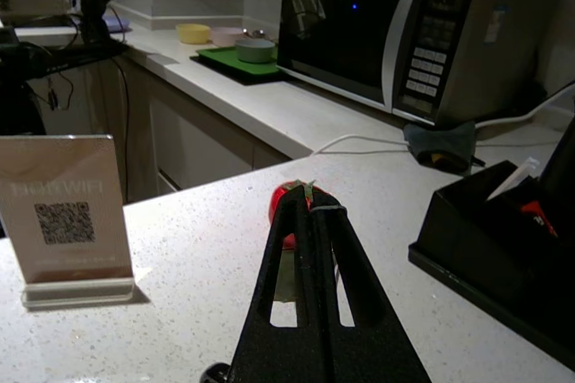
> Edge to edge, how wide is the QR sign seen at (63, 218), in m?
0.045 meters
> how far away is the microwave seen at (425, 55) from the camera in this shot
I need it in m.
0.732 meters
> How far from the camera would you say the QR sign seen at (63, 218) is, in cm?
35.8 centimeters
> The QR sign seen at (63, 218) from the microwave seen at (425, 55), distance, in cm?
67.0 centimeters
